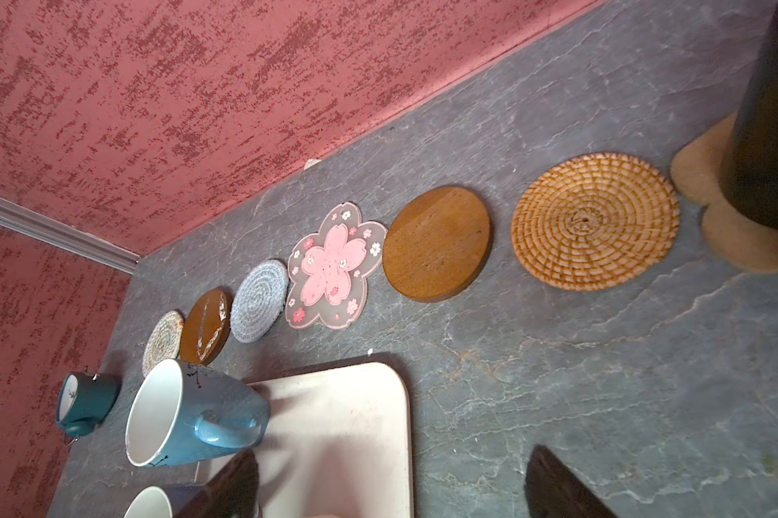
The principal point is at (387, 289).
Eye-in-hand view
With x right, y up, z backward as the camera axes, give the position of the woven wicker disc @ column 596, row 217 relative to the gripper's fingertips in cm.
(15.5, 9.7, -15.0)
